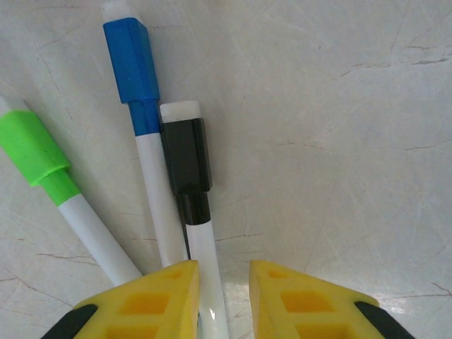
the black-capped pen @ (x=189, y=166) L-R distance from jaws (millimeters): left 11
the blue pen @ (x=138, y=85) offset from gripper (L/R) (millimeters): left 27
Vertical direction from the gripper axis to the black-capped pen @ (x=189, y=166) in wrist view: up
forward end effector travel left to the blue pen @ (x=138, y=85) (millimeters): 20
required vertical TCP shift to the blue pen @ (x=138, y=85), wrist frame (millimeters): up 59
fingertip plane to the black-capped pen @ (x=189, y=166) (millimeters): 13
